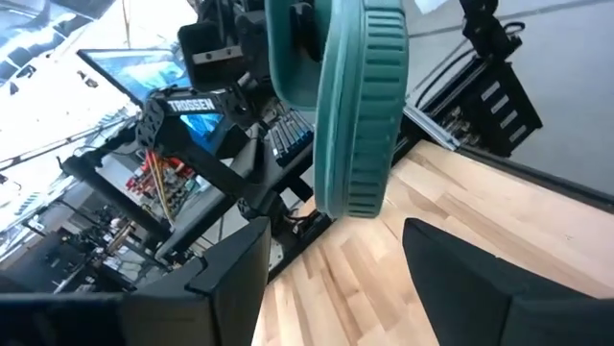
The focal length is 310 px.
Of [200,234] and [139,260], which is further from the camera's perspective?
[139,260]

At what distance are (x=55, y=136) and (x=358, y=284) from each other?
472.3cm

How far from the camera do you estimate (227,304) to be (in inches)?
2.61

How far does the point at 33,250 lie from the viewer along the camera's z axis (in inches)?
153.12

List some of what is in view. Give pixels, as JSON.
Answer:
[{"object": "slide", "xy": [361, 105]}]

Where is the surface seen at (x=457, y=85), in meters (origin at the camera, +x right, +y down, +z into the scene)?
(0.323, -0.199, 0.677)

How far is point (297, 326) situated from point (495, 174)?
1.333 ft

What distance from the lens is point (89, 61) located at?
30.88 inches

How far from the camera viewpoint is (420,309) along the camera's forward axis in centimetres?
39.7

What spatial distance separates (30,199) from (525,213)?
5.34 m

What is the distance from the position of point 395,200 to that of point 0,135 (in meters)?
4.86

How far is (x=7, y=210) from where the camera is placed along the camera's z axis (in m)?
3.89

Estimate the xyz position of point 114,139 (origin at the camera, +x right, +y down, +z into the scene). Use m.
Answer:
(-0.657, -0.122, 1.040)

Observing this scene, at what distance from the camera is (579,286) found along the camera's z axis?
295mm

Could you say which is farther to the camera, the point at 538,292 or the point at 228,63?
the point at 228,63

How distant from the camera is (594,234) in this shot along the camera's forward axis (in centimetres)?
31.7

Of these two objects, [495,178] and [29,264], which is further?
[29,264]

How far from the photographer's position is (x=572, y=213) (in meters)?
0.34
